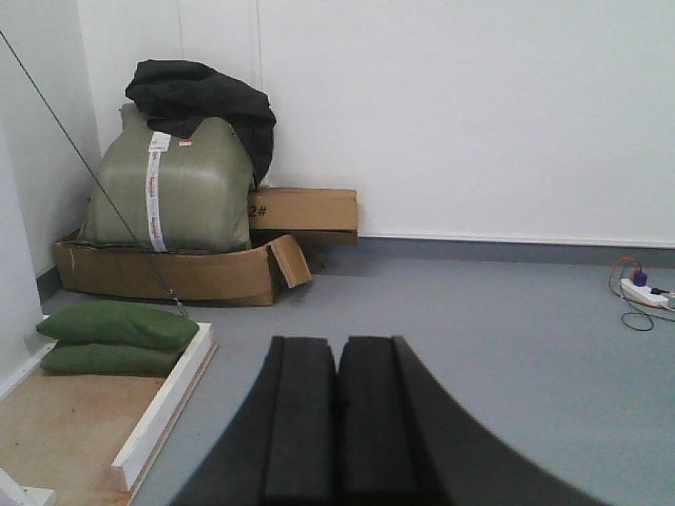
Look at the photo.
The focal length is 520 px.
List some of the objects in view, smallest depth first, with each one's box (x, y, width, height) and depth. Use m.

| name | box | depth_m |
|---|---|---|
| wooden tray | [0, 324, 216, 182] | 1.346 |
| green sandbag | [37, 300, 161, 50] | 1.582 |
| green sandbag | [40, 342, 142, 33] | 1.589 |
| green sandbag | [78, 103, 175, 149] | 1.934 |
| cardboard box | [54, 233, 257, 73] | 1.987 |
| black cloth | [126, 60, 150, 124] | 2.030 |
| white power strip | [620, 278, 49, 29] | 2.111 |
| cardboard box | [249, 188, 110, 57] | 2.175 |
| blue power plug | [631, 269, 17, 18] | 2.198 |

